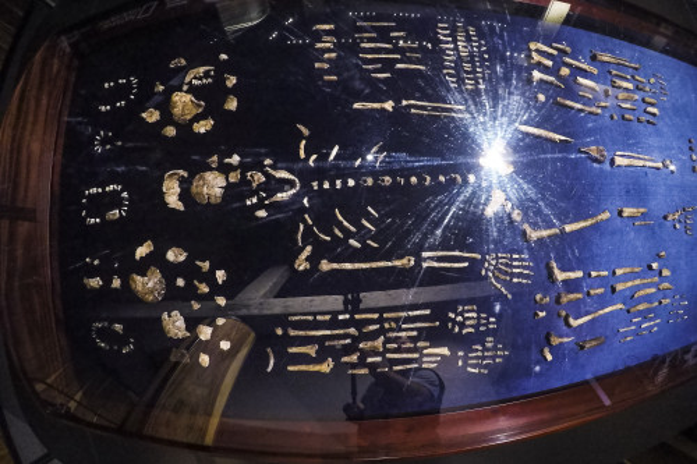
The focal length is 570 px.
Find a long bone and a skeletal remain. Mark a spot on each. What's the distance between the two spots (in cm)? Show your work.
Long bone: pixel (367, 265), depth ≈ 161.5 cm
Skeletal remain: pixel (544, 134), depth ≈ 175.4 cm
Gap across the image ≈ 67.4 cm
Depth gap = 175.4 - 161.5 = 13.9 cm
Straight-line distance = √(gap across the image² + depth gap²) = √(67.4² + 13.9²) = 68.8 cm
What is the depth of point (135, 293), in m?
1.647
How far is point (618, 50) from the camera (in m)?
2.006
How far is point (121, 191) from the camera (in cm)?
166.3
